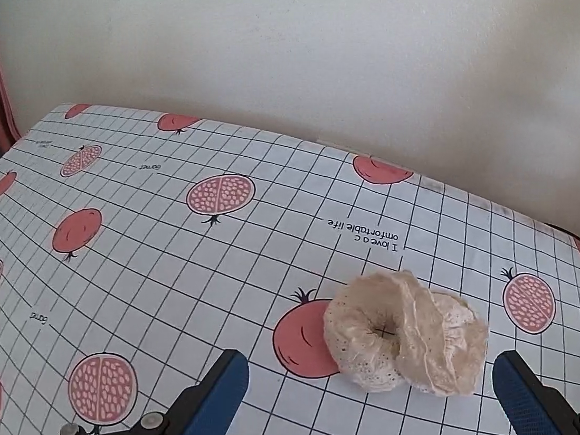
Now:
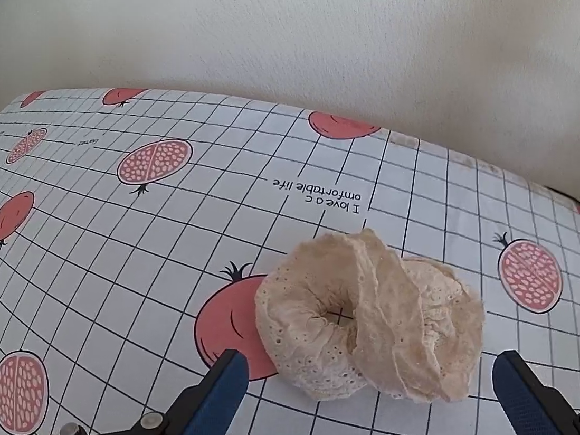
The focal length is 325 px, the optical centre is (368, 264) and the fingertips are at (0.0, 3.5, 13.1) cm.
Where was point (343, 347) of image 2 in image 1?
[389, 354]
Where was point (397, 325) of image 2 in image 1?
[427, 340]
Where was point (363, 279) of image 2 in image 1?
[407, 308]
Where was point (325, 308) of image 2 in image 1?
[374, 326]
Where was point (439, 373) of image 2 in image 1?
[454, 375]
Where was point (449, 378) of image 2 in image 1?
[461, 379]
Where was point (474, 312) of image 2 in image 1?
[481, 332]
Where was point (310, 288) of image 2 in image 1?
[363, 311]
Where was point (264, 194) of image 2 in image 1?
[321, 232]
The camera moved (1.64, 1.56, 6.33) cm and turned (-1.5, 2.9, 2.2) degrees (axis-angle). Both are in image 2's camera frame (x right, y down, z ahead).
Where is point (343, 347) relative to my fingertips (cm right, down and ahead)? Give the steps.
Same point in image 1: (389, 354)
Lens distortion: small
Without the rotation = (389, 354) rotated by (1.5, -2.9, -2.2) degrees = (376, 344)
Disparity in x = 376 - 343 = 33 px
Pixels from centre = 376 - 368 = 8 px
Depth = (focal length * move right - pixels from centre * move ahead) / disparity = (325 * 1.64 - 8 * 6.33) / 33 = (533 - 50.64) / 33 = 482.36 / 33 = 14.6 cm
Right of the camera = (x - centre x) * depth / focal length = (343 - 368) * 14.6 / 325 = -1.1 cm
Down from the camera = (y - centre y) * depth / focal length = (347 - 264) * 14.6 / 325 = 3.7 cm
Offset = (right, down, depth) - fingertips = (-1.1, 3.7, 14.6) - (0.0, 3.5, 13.1) = (-1.1, 0.2, 1.5) cm
Would the fingertips close on that exact spot? maybe
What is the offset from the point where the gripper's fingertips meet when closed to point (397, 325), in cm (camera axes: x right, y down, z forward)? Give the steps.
Same point in image 1: (427, 340)
Lens distortion: too large to triangulate
Estimated depth: about 14.2 cm
Right of the camera = (x - centre x) * depth / focal length = (397 - 368) * 14.2 / 325 = 1.3 cm
Down from the camera = (y - centre y) * depth / focal length = (325 - 264) * 14.2 / 325 = 2.7 cm
Offset = (right, down, depth) - fingertips = (1.3, 2.7, 14.2) - (0.0, 3.5, 13.1) = (1.3, -0.8, 1.1) cm
Would the fingertips close on that exact spot? maybe
